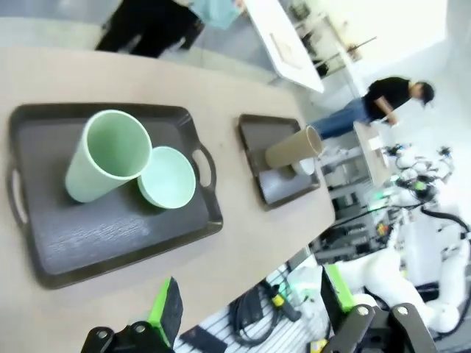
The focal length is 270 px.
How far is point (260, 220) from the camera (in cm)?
70.4
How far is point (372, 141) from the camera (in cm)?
240.6
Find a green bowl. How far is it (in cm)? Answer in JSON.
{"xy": [167, 177], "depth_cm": 46.9}
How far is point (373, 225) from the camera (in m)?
2.146
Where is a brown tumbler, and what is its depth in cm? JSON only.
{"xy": [291, 149], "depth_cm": 73.2}
